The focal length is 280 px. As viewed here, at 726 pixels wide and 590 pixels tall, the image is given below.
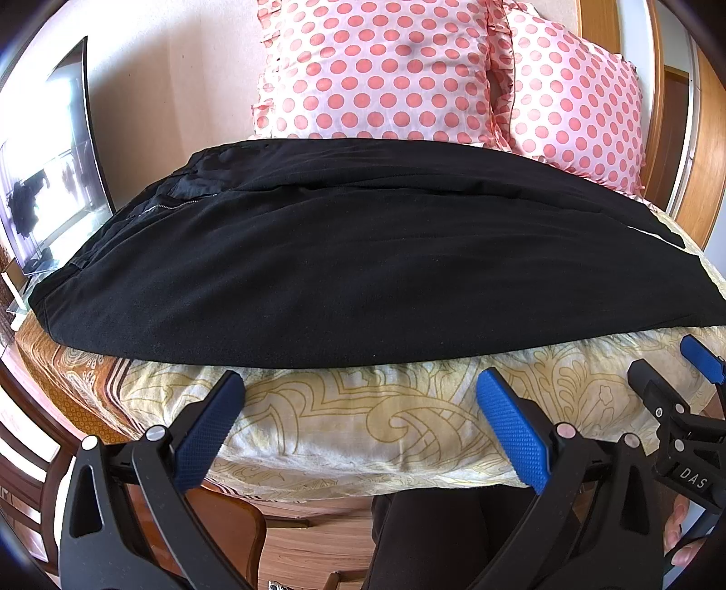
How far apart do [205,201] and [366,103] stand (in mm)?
328

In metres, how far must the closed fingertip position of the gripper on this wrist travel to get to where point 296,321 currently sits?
0.039

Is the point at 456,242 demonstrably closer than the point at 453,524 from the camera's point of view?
Yes

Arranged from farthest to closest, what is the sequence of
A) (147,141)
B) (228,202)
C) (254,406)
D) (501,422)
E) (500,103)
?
(147,141), (500,103), (228,202), (254,406), (501,422)

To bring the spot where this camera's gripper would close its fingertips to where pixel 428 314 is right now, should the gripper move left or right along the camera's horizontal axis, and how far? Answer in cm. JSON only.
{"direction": "right", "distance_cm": 3.3}

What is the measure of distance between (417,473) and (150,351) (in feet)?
0.470

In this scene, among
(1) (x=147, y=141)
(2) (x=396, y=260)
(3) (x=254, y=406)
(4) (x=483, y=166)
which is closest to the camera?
(3) (x=254, y=406)

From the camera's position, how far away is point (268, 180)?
25.5 cm

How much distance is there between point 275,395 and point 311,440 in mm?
25

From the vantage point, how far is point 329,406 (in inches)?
4.21

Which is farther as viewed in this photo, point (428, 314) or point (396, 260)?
point (396, 260)

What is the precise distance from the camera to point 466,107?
0.392 metres

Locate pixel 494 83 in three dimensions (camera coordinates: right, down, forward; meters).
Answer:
(0.288, -0.465, 0.425)

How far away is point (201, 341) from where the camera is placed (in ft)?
0.393

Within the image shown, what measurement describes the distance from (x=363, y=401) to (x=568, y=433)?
7.9 centimetres

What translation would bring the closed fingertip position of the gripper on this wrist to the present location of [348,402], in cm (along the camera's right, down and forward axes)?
(-0.6, 0.9, -2.2)

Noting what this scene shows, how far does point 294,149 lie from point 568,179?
1.489ft

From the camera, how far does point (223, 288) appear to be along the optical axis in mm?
144

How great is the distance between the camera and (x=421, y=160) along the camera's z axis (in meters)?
0.299

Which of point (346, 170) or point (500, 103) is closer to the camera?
point (346, 170)

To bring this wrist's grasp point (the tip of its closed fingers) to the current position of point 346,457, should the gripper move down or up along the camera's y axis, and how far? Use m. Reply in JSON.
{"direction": "down", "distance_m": 0.029}

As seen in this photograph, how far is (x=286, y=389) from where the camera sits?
112mm

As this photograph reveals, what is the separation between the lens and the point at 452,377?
116 millimetres

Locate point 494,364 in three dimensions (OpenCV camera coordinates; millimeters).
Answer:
(63, 32, 120)

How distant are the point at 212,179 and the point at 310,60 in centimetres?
30.4

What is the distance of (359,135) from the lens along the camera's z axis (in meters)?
0.428

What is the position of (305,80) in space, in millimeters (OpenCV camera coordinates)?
(-101, -381, 377)
